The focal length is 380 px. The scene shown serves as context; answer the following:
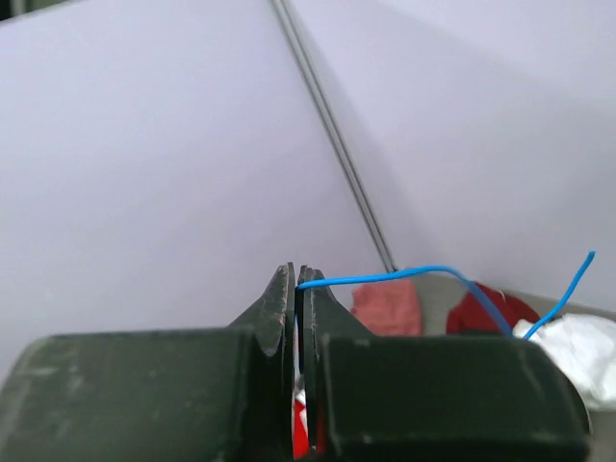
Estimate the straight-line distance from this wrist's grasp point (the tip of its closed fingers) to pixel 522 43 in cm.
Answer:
62.9

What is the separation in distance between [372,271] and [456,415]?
1.15 metres

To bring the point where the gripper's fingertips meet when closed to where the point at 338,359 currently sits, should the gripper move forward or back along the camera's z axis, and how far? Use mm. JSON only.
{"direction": "back", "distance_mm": 115}

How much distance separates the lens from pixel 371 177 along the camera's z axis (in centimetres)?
102.5

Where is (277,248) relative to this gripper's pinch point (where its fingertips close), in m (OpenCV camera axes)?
(-0.078, 0.028, 0.807)

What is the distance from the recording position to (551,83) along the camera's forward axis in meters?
0.59

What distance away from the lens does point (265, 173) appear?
0.91 m

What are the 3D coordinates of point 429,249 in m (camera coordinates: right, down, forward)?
(0.330, 0.053, 1.034)

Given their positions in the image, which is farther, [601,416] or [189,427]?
[601,416]

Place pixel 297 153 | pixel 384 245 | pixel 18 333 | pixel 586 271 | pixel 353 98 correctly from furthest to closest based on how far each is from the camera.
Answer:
pixel 384 245 > pixel 297 153 > pixel 353 98 > pixel 586 271 > pixel 18 333

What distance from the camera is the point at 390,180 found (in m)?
0.98

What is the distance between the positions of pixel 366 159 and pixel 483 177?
1.040ft

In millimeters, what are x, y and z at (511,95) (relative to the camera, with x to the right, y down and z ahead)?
(346, -231, 639)

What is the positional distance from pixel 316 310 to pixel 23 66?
2.551 feet

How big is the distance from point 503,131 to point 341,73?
15.36 inches

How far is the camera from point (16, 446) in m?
0.03

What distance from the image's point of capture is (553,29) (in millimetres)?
543

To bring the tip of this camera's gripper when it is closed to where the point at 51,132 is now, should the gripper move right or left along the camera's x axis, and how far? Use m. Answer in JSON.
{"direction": "left", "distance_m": 0.454}

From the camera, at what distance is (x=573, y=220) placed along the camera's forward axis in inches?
27.18

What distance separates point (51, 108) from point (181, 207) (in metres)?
0.29

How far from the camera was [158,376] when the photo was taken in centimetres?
3.2

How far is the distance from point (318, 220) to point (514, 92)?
1.793 feet

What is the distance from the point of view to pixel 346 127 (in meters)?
0.98

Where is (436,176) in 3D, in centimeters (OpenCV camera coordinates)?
(29.0, -12.3, 86.0)

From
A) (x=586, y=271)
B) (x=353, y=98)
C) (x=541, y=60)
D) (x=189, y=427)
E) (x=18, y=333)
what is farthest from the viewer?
(x=353, y=98)

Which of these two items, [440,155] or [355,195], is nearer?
[440,155]

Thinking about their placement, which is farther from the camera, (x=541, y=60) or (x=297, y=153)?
(x=297, y=153)
